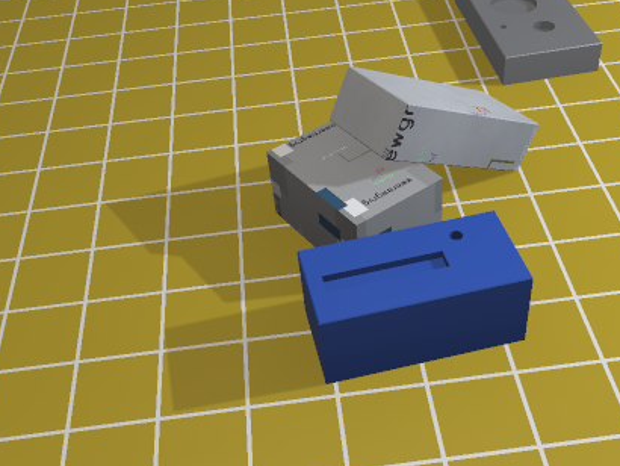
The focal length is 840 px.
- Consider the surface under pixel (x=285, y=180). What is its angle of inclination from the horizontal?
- 90 degrees.
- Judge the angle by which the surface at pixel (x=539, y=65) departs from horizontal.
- 90 degrees.
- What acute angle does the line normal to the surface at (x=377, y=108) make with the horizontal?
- 30 degrees.
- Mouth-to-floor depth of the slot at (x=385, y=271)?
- 0.003 m.
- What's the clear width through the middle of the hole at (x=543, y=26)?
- 0.013 m.
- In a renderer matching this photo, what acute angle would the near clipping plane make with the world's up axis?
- 41 degrees.
